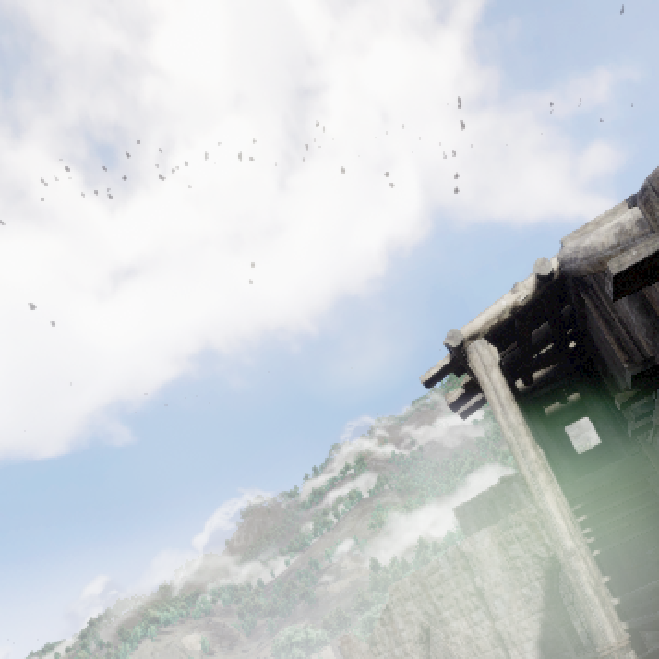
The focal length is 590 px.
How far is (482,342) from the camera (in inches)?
385

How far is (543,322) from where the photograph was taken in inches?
461

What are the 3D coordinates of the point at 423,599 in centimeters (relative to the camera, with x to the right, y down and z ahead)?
(376, 1081, 2213)

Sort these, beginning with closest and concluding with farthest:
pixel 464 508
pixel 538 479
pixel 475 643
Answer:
pixel 538 479 < pixel 475 643 < pixel 464 508

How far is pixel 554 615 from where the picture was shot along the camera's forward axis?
58.9ft

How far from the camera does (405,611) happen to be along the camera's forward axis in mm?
22730

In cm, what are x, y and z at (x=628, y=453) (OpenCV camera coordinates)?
(645, 268, 1182)

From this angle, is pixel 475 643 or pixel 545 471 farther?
pixel 475 643

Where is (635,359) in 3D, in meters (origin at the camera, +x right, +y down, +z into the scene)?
(4.48, 0.45, 8.15)

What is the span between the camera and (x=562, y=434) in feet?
48.6

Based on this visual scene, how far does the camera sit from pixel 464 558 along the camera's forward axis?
20985 millimetres

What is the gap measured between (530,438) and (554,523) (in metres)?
1.37

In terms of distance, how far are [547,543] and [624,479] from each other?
25.7 feet

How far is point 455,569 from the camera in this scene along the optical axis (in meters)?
21.2

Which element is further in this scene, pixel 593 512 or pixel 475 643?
pixel 475 643

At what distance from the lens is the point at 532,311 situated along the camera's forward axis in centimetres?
1103

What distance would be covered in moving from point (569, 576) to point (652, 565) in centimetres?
481

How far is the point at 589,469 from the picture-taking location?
14.2m

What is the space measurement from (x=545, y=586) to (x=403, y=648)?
7.44 meters

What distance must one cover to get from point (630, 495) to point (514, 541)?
9.57 m

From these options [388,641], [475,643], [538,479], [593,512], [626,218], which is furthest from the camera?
[388,641]

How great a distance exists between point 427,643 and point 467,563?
4.27 m

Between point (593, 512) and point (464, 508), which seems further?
point (464, 508)
